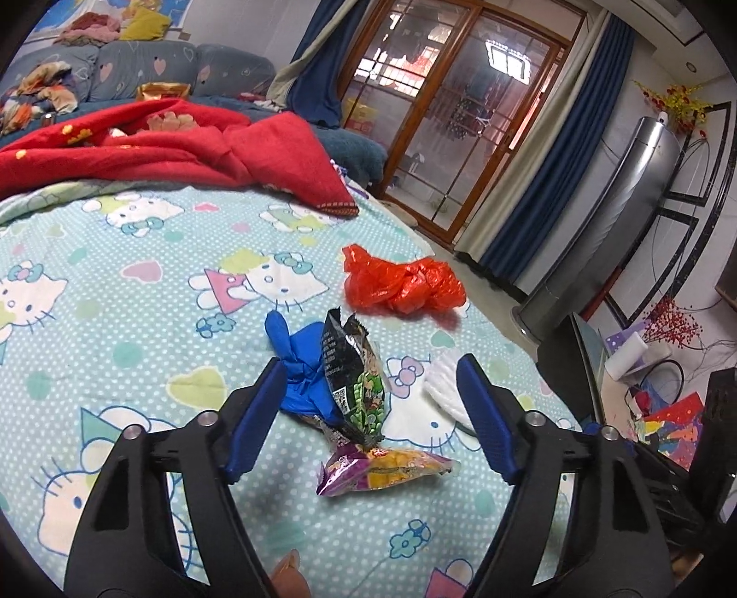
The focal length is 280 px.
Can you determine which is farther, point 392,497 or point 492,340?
point 492,340

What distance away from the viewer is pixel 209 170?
30.7cm

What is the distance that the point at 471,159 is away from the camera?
2.030 m

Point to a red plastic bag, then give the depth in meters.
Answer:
[400,285], 0.265 meters

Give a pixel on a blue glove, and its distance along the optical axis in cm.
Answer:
[299,363], 16.1 cm

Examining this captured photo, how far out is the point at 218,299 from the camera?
0.195 meters

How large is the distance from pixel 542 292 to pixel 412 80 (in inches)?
79.14

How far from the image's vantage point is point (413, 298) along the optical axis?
0.268 meters

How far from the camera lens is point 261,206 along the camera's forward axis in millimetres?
335

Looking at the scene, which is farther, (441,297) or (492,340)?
(492,340)

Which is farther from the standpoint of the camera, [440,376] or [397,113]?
[397,113]

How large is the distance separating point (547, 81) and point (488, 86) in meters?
0.530

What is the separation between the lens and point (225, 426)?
68 mm

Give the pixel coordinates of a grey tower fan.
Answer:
(612, 221)

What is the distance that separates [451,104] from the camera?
1.924 metres

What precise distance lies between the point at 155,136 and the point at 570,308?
2101 millimetres

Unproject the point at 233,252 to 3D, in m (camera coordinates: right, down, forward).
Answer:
(-0.127, -0.038, 0.244)

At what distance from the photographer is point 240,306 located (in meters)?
0.201

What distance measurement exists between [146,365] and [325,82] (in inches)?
102.31

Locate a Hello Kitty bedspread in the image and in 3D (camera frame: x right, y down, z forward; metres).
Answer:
[138, 276], at (-0.182, -0.013, 0.170)

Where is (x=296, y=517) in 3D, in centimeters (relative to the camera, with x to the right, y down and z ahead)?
(-3.6, 11.4, 10.7)

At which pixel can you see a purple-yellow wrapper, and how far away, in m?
(377, 469), 0.118 m

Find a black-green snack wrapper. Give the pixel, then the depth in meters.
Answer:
(354, 377), 0.133 meters
